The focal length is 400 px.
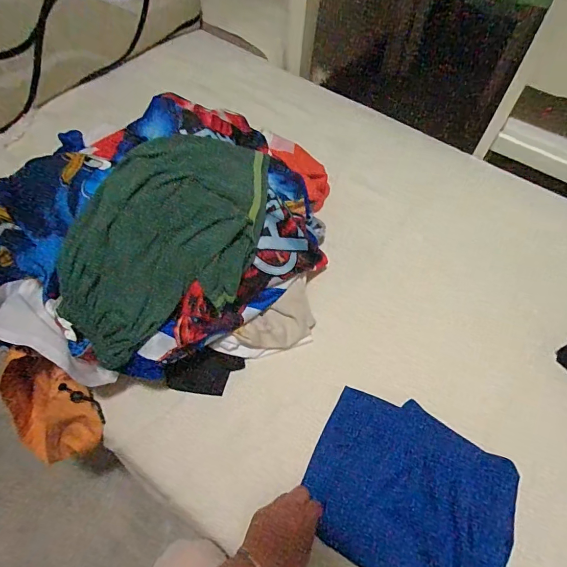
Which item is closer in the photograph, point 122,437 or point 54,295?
point 54,295

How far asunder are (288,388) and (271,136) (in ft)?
1.427

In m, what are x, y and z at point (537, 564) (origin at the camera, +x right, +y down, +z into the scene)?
(0.424, 0.469, 0.676)

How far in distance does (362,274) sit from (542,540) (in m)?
0.531

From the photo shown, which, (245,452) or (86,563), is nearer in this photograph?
(245,452)

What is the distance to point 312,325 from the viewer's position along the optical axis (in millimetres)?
663

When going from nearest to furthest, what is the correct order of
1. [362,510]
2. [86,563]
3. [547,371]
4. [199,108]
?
[362,510] < [199,108] < [547,371] < [86,563]

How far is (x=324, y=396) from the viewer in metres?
0.646

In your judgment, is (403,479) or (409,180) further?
(409,180)

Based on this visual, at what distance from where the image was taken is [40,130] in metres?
0.943

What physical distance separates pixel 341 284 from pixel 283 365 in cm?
18.8

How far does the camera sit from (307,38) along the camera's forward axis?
1.058 m

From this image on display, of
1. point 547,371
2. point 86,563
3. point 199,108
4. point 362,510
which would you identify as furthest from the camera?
point 86,563

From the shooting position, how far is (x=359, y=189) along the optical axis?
0.863m

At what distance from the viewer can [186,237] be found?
0.533m

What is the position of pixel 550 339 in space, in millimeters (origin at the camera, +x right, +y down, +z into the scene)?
(439, 93, 666)

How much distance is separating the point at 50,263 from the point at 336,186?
564 millimetres

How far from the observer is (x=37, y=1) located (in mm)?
887

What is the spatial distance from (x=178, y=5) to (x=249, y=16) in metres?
0.206

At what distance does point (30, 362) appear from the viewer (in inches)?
23.42

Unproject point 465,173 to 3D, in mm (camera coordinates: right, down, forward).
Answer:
(413, -249, 919)

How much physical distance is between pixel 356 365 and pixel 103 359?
15.04 inches

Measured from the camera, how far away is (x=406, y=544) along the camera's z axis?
0.505m
